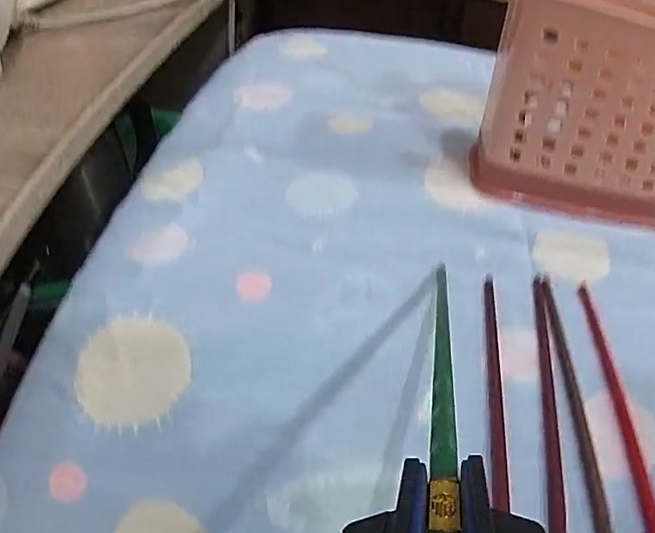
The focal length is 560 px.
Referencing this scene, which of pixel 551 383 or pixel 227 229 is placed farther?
pixel 227 229

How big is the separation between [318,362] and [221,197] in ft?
0.45

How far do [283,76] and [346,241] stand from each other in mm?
211

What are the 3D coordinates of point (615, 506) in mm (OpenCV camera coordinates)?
(127, 108, 208)

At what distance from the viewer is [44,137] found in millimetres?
287

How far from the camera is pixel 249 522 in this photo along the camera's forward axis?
0.21 metres

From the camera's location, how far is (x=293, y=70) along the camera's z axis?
0.47m

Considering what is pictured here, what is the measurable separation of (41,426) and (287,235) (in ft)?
0.56

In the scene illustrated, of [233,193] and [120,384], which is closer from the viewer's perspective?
[120,384]

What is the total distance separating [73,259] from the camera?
522mm

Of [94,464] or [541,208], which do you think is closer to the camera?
[94,464]

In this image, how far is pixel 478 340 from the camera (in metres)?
0.27

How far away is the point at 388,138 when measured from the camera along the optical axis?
1.299 ft

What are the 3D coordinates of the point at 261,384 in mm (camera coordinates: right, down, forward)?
(-32, 54, 255)

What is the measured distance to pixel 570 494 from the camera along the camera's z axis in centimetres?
21.4

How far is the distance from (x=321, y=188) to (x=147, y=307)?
13.3 cm

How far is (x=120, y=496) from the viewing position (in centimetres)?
21.6

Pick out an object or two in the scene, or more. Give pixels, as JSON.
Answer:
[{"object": "green chopstick", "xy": [442, 412]}]
